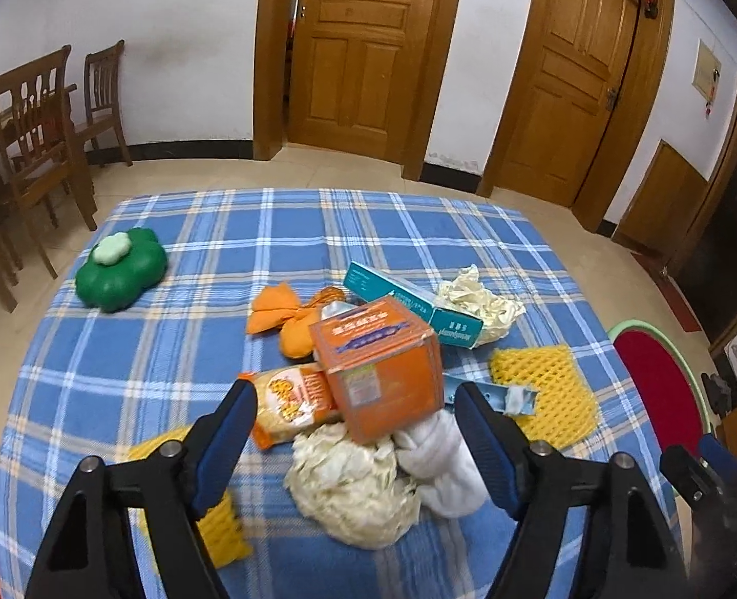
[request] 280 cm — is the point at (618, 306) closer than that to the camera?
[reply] yes
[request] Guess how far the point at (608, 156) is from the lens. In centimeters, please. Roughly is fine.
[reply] ~151 cm
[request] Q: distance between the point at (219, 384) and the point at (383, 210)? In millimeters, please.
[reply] ~256 mm
